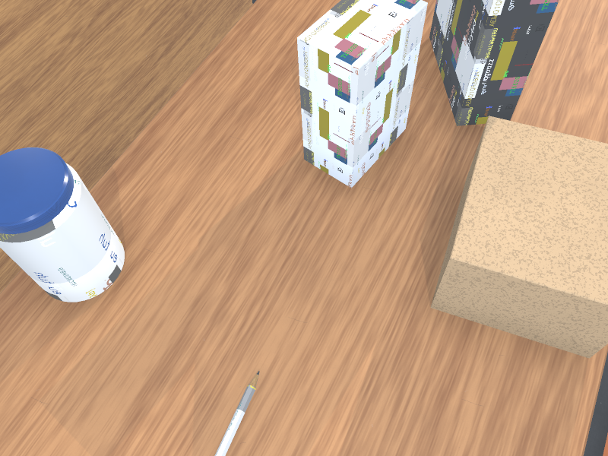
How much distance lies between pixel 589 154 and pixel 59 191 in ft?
1.44

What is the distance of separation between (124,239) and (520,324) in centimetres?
38.8

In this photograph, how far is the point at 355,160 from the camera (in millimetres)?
543

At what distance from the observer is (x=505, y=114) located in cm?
60.7

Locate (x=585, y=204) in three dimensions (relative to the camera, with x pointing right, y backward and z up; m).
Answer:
(0.229, -0.441, 0.019)

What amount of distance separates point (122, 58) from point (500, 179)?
61.5 cm

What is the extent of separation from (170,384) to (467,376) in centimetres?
25.7

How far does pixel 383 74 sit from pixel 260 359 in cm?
27.7

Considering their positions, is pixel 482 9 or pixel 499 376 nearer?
pixel 499 376

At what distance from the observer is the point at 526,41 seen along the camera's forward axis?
0.52 m

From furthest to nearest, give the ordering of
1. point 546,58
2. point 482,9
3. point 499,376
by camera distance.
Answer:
point 546,58 → point 482,9 → point 499,376

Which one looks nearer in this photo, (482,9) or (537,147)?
(537,147)

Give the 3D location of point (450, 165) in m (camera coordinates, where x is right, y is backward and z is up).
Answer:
(0.159, -0.589, 0.068)

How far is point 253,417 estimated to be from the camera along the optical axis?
45.6 centimetres

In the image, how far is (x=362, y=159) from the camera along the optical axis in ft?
1.83

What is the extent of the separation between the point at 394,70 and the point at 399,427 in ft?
1.03

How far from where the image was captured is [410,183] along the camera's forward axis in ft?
1.90

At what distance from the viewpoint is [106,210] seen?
57.5 cm

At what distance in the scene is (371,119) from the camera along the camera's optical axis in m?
0.52

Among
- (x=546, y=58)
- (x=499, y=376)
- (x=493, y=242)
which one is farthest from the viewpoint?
(x=546, y=58)

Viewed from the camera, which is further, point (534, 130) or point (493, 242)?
point (534, 130)

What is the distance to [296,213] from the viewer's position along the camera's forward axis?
563mm

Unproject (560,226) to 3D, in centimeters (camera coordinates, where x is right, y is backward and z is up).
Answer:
(20.4, -43.1, 0.1)
